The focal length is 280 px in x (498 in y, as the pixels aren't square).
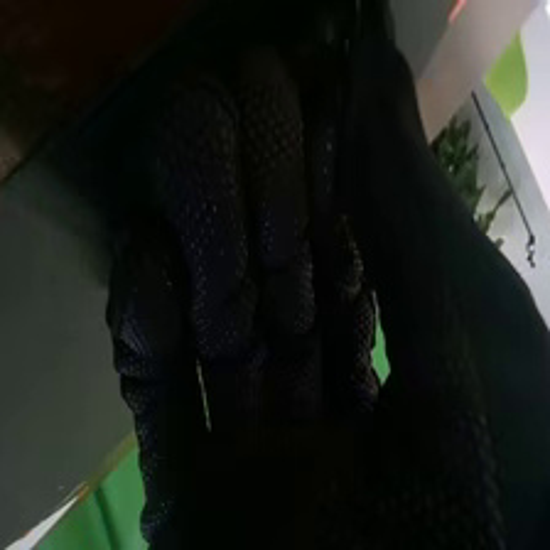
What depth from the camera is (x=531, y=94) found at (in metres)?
2.465

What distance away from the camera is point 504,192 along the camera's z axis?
2488mm

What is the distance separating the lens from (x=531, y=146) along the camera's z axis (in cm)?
243.8

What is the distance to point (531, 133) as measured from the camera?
2446mm

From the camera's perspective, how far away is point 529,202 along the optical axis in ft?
7.909

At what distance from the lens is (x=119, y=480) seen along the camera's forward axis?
1.265 m

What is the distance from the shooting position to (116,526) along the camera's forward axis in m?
1.260

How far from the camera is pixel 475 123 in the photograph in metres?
2.542
